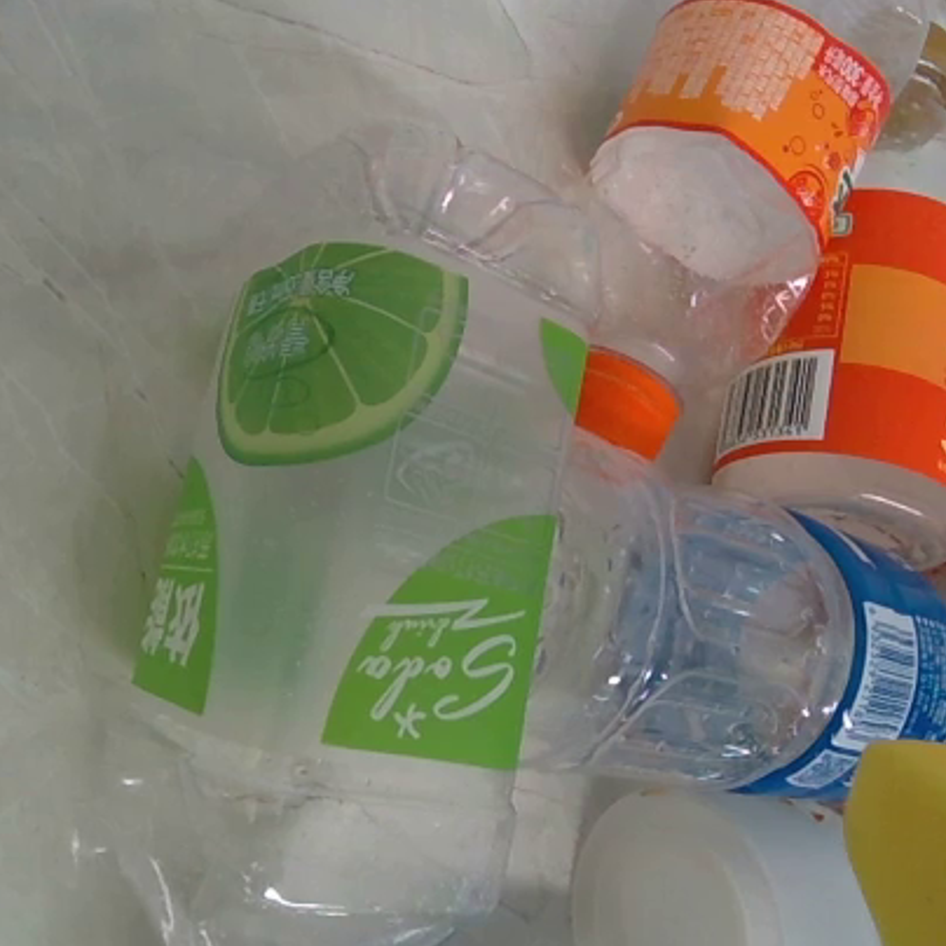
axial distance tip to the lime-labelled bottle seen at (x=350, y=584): 4 cm
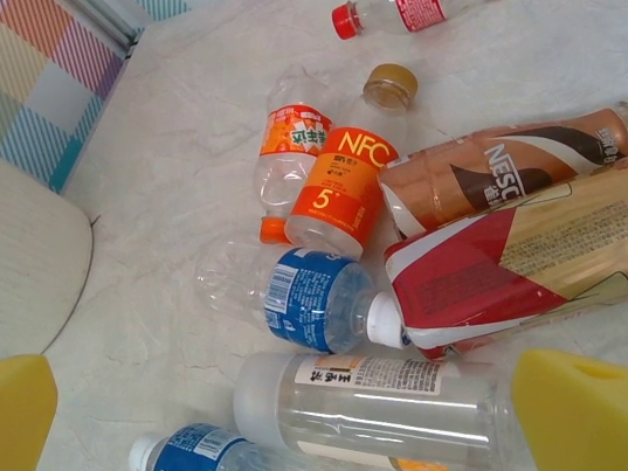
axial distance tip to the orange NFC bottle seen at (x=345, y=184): 22 cm
